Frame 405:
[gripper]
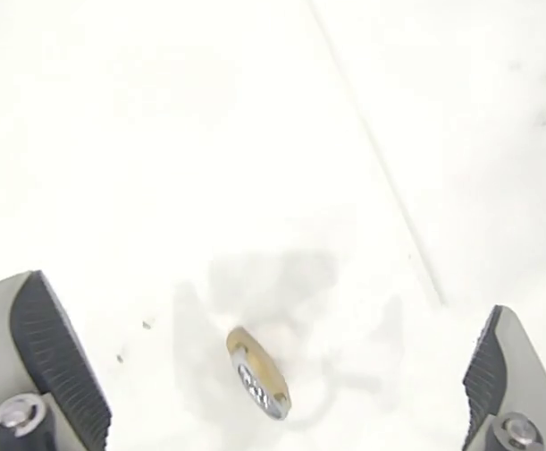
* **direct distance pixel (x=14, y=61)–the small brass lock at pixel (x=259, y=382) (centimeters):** 21.1
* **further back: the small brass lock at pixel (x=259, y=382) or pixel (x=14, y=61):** pixel (x=14, y=61)
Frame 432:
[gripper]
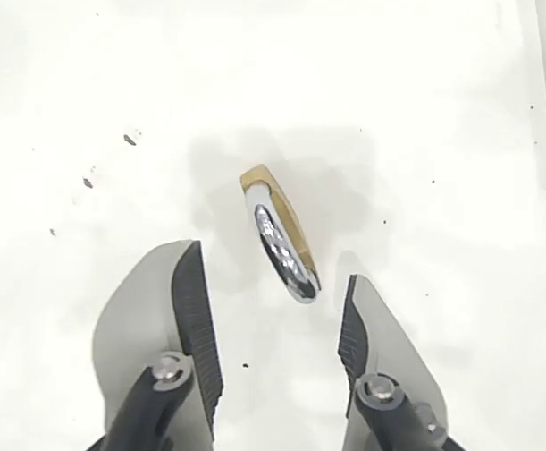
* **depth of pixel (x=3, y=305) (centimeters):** 18.3
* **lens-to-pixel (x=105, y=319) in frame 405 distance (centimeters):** 23.2
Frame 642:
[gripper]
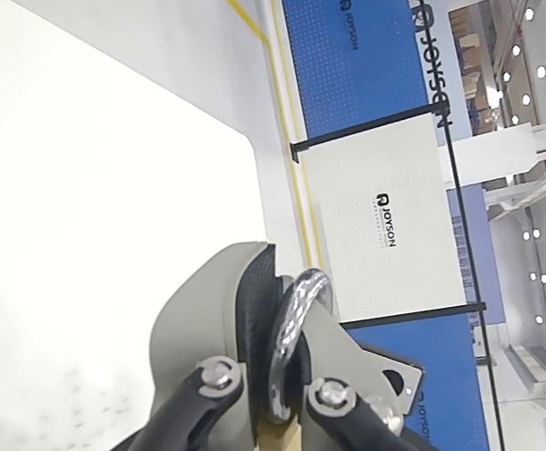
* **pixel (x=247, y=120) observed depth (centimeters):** 279.0
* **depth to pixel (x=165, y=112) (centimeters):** 53.3
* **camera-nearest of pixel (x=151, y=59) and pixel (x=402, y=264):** pixel (x=151, y=59)
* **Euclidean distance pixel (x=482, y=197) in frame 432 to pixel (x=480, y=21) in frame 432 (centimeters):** 6.2
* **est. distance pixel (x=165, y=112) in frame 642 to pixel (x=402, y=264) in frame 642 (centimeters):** 288.3
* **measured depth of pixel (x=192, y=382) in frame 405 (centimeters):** 23.1
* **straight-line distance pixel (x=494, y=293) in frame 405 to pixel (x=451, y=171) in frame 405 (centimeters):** 7.4
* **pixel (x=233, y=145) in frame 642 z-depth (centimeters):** 70.0
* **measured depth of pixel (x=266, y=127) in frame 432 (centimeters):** 16.7
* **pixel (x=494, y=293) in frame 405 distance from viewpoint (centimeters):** 23.8
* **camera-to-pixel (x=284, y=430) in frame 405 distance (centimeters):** 23.1
